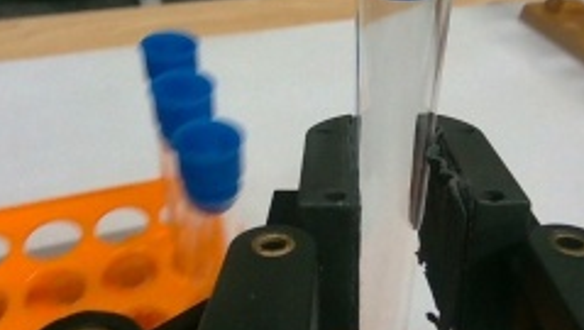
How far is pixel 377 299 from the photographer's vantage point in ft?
0.318

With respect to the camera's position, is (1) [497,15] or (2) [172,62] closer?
(2) [172,62]

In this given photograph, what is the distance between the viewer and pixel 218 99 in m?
0.337

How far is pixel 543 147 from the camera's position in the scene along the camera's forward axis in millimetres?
319

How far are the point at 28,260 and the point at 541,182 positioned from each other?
0.845ft

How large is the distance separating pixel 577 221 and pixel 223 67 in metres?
0.240

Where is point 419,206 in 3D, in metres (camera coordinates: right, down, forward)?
(0.021, 0.007, 0.086)

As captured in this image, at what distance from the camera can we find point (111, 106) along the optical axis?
32.6cm

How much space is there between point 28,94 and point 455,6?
382mm

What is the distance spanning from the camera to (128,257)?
18.8 cm

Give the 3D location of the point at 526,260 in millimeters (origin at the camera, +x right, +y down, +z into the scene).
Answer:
(32, 13, 70)

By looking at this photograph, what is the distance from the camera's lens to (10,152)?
292 millimetres

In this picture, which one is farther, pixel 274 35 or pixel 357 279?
pixel 274 35

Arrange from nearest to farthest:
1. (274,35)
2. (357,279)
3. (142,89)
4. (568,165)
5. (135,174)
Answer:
(357,279), (135,174), (568,165), (142,89), (274,35)

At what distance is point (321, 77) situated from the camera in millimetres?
363

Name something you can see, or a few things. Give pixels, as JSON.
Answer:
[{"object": "clear test tube", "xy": [401, 145]}]

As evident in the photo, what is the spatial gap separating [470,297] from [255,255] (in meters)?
0.033

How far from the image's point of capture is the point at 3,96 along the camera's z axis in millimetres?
327
